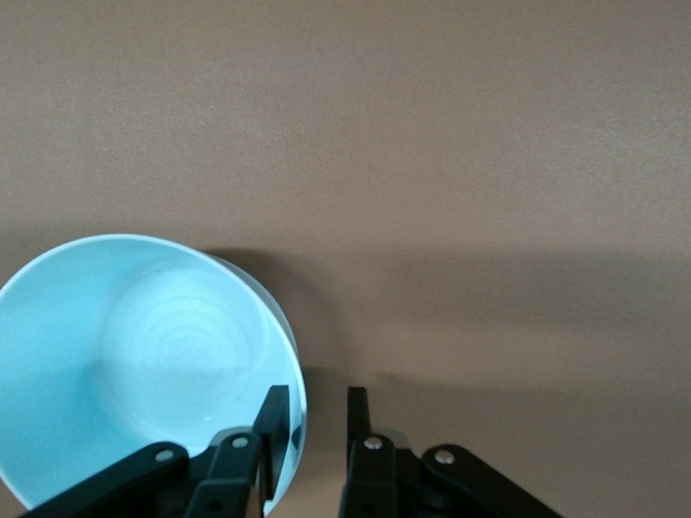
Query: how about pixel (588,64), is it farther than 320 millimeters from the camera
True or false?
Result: false
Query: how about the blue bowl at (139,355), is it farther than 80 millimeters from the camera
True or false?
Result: true
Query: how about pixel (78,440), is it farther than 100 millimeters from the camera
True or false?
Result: true
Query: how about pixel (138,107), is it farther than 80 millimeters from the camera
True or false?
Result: true
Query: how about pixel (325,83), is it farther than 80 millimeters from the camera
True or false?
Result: true
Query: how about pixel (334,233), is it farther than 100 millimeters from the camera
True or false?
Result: true
